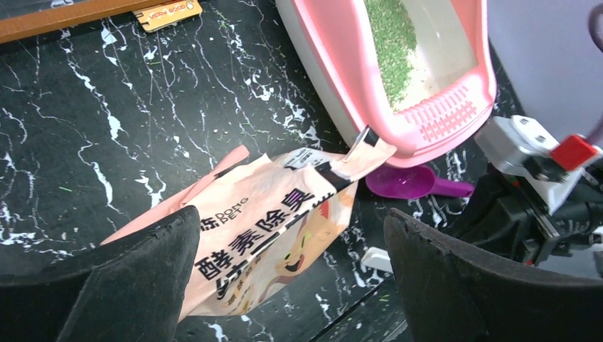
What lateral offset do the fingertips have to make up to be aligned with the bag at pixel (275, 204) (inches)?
0.6 inches to the left.
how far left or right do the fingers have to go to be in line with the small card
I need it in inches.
6.5 inches to the left.
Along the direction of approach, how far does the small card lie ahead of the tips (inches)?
12.2 inches.
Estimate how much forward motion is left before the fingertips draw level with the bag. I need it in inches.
2.4 inches.
